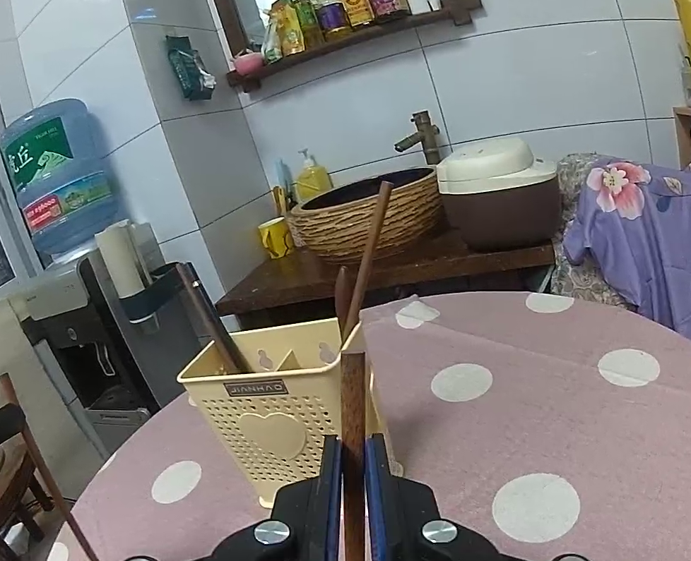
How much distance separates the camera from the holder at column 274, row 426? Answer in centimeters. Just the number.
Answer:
30.5
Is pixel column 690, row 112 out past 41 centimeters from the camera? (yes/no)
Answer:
Yes.
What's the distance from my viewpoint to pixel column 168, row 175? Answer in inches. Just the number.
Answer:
40.3
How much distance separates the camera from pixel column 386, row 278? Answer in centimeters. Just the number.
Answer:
88.9
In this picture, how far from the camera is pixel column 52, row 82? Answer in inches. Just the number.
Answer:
39.5
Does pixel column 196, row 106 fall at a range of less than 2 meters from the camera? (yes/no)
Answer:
Yes.
